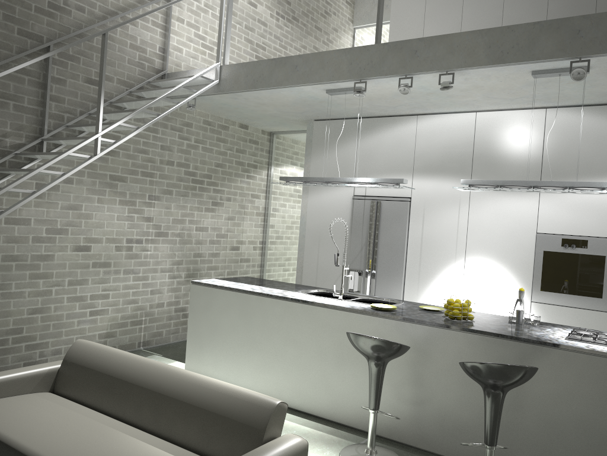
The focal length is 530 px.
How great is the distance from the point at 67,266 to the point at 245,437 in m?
3.51

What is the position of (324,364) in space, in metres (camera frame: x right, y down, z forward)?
(0.18, 1.16, 4.46)

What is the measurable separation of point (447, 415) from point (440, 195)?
2.72m

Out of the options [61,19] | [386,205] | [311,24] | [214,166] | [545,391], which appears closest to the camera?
[545,391]

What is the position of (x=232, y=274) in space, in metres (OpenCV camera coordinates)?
(-1.03, 0.67, 7.55)

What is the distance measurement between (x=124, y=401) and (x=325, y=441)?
160 cm

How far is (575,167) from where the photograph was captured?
5.15 m

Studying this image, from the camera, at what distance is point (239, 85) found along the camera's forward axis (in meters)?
5.61

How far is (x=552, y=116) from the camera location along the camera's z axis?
5282 mm

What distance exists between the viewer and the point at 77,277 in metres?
5.52

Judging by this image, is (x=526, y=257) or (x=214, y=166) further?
(x=214, y=166)

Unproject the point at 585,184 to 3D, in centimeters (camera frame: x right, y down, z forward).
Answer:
(214, -33, 399)

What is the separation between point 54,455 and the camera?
2590 millimetres

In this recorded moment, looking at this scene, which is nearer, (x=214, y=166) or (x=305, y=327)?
(x=305, y=327)

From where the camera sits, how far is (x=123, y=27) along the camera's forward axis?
5773 mm

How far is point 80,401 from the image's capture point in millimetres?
3433

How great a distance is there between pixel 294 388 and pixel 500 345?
1.83 m

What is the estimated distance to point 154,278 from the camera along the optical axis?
20.9 feet

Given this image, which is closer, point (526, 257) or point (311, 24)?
point (526, 257)

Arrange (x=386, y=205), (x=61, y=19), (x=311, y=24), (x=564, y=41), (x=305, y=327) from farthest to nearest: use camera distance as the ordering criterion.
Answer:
(x=311, y=24)
(x=386, y=205)
(x=61, y=19)
(x=305, y=327)
(x=564, y=41)

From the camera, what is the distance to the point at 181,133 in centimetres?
658

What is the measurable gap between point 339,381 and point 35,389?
2273 mm

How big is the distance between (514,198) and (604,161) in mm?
875
